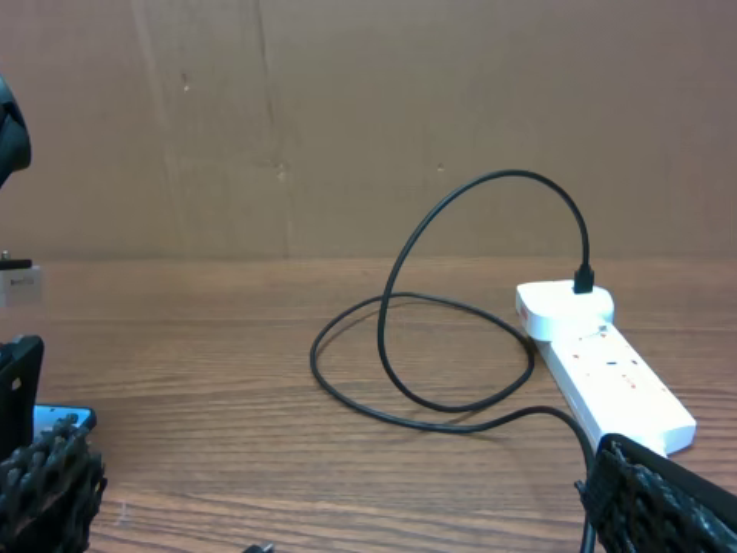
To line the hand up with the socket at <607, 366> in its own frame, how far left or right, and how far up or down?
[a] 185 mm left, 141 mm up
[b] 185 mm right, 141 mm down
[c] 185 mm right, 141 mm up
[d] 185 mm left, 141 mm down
b
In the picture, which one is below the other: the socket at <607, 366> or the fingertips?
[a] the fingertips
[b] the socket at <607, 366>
a
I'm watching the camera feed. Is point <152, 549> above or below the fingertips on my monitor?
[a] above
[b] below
b
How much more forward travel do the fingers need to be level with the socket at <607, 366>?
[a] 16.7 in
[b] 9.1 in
b
